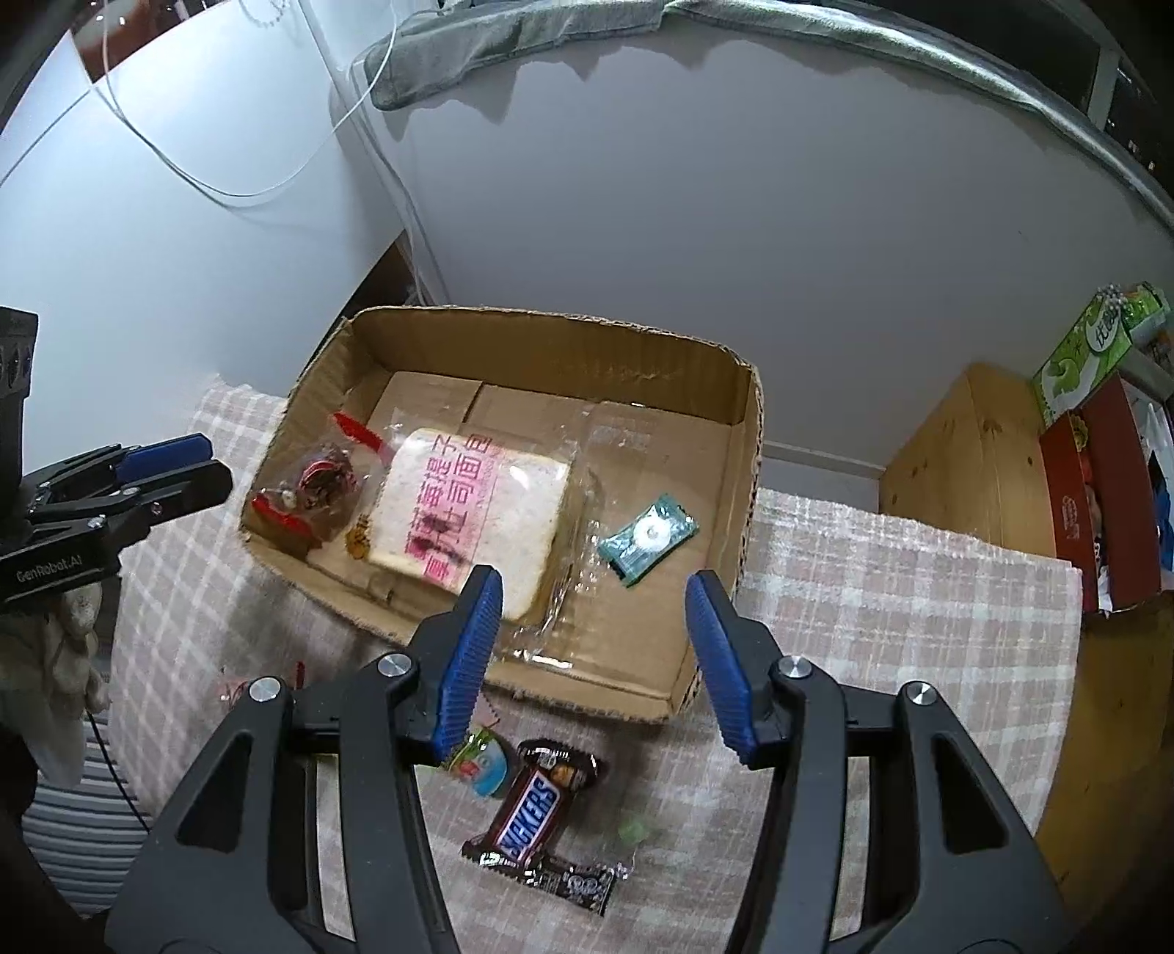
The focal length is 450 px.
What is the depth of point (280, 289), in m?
0.456
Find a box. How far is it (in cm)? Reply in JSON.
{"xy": [511, 372], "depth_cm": 27.2}
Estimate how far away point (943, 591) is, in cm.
19.1
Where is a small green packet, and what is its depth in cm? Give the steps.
Position in the image: (662, 528)
Edge pixels: (612, 566), (682, 509)
Size in the image = √((682 - 612)² + (566 - 509)²) = 90 px
Real size ≈ 4.6 cm
Distance = focal length · real size / size in the image = 450 · 4.6 / 90 = 23.0 cm
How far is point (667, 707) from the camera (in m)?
0.165
